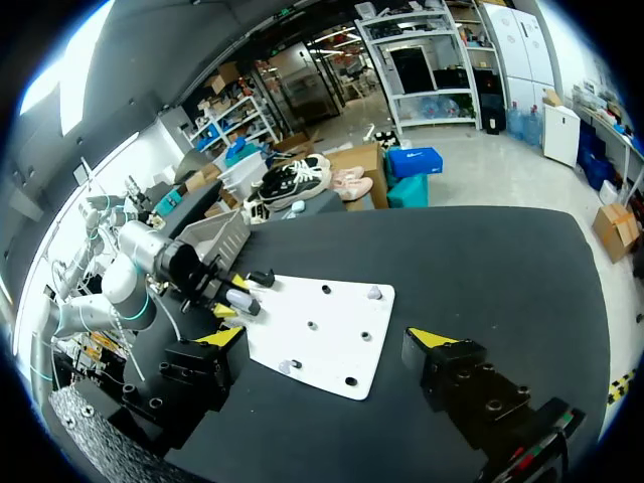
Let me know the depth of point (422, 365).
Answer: 3.0 inches
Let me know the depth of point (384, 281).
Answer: 11.9 inches
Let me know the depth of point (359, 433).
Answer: 6.9 inches
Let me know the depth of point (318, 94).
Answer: 157.9 inches
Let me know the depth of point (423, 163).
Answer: 44.2 inches
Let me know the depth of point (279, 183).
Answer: 31.4 inches
